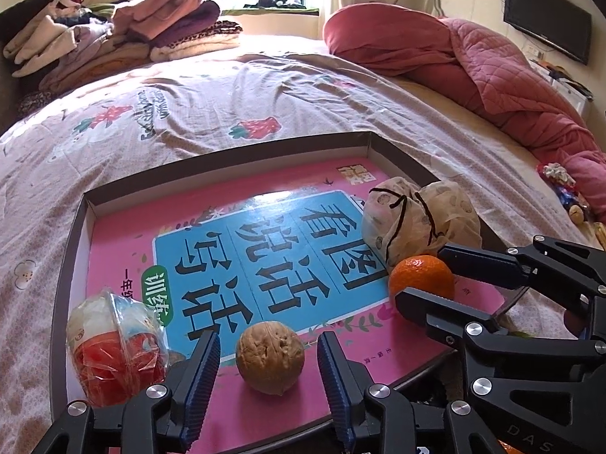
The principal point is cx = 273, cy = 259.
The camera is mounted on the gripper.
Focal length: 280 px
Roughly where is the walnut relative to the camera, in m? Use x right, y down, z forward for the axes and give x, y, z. (0.000, 0.039, 0.114)
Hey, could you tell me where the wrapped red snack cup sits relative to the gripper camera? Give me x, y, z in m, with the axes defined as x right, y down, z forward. (-0.062, 0.036, 0.095)
